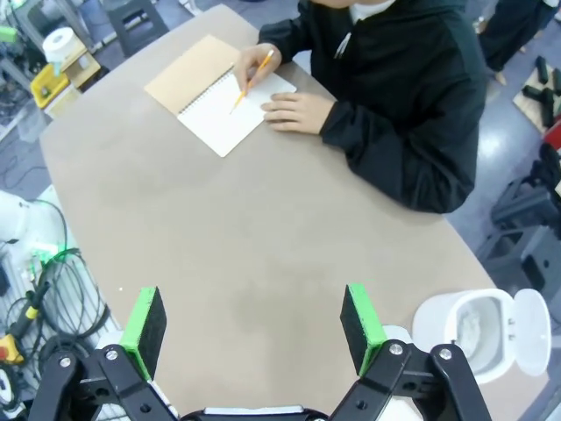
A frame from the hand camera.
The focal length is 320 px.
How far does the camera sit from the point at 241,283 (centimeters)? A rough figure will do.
Maybe 52 centimeters.

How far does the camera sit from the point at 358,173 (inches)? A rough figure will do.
That's 21 inches.

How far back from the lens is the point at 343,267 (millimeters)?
The point at 343,267 sits about 522 millimeters away.

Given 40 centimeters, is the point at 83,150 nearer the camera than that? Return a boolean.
false

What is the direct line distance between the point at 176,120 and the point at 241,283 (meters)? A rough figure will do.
It's about 0.36 meters.

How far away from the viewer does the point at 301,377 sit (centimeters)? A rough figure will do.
Somewhere near 48 centimeters.

